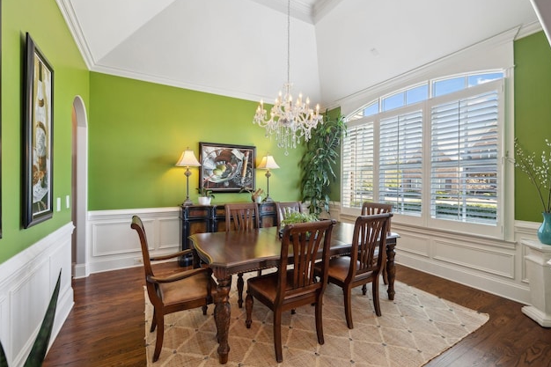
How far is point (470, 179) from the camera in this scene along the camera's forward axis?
3.30 meters

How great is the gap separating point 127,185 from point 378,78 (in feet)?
14.7

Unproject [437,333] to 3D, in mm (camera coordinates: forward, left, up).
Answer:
(2307, -1454, -1340)

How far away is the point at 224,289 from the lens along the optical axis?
191 centimetres

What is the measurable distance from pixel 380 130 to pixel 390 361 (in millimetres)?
3542

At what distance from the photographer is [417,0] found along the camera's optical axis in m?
3.14

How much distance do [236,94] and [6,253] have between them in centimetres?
403

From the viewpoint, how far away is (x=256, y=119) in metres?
3.08

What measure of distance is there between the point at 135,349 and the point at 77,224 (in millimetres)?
2352

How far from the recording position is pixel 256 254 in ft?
6.80

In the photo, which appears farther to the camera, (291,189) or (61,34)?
(291,189)

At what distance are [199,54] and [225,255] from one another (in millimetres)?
3416

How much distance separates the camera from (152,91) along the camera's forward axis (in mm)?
4156

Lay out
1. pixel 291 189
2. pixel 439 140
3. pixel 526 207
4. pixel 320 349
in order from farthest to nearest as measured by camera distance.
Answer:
pixel 291 189 > pixel 439 140 > pixel 526 207 > pixel 320 349

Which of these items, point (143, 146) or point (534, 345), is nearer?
point (534, 345)

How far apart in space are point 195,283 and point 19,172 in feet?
4.77

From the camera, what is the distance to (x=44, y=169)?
6.72 ft

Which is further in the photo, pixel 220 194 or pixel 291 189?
pixel 291 189

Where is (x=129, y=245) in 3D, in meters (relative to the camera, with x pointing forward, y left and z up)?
(3.98, 2.26, -0.97)

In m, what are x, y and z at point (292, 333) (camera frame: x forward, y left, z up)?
(2.29, -0.15, -1.33)

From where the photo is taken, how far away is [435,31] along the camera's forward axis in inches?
132

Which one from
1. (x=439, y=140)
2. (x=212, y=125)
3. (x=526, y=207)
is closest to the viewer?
(x=526, y=207)

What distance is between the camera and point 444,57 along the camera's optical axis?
357 centimetres
